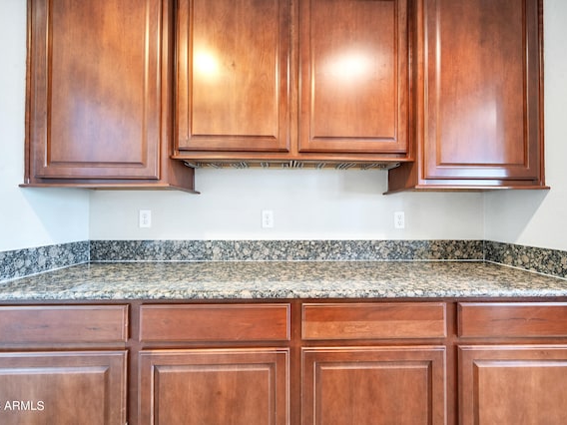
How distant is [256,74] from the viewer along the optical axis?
139 cm

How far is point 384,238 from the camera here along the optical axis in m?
1.78

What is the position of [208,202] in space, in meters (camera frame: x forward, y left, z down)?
(1.79, 0.45, -0.06)

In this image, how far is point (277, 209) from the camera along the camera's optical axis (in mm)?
1787

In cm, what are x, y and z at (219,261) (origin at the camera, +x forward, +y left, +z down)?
(176, 37, 29)

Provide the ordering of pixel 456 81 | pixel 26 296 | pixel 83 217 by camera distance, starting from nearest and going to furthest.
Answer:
pixel 26 296, pixel 456 81, pixel 83 217

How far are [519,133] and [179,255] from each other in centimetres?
187

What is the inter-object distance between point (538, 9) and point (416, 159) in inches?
35.7

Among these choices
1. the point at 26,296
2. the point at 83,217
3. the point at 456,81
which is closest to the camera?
the point at 26,296

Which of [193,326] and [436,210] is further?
[436,210]

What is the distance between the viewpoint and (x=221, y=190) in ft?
5.88

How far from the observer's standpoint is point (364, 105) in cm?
139

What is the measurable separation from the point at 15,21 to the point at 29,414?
163cm

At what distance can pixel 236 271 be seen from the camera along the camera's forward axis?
1517 millimetres

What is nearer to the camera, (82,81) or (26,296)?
(26,296)

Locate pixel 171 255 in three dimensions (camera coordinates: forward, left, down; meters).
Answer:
(1.76, 0.65, 0.25)

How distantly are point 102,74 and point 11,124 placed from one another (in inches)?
17.5

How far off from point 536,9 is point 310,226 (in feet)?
4.97

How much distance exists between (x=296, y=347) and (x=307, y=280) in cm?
27

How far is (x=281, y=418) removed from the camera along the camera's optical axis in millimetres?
1166

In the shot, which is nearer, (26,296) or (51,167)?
(26,296)

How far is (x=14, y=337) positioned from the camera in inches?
45.6

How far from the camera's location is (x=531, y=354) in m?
1.15
